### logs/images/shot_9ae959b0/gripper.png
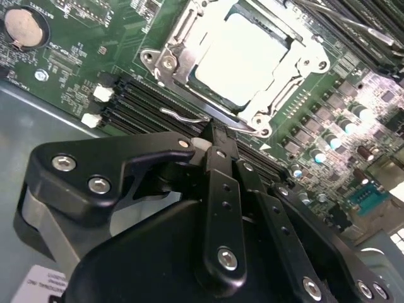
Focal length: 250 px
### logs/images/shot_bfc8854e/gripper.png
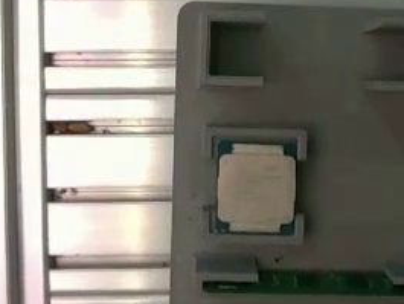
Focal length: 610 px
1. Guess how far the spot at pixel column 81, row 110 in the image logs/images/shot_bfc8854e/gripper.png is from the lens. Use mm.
around 357 millimetres
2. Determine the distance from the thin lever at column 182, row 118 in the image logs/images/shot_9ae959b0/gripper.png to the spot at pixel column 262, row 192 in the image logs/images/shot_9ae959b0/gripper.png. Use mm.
around 86 millimetres
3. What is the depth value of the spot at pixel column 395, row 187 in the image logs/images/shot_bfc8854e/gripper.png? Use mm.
around 352 millimetres
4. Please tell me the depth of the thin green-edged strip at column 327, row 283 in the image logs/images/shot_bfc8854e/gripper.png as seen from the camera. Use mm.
around 345 millimetres
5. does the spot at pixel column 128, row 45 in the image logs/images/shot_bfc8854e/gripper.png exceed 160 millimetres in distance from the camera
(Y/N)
Y
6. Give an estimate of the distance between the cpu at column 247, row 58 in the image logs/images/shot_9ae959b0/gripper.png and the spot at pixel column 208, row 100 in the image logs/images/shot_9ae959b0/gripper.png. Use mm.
around 36 millimetres
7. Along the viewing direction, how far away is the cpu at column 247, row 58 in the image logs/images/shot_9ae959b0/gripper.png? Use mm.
around 149 millimetres
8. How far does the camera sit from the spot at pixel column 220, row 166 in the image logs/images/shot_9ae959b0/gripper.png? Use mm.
around 114 millimetres
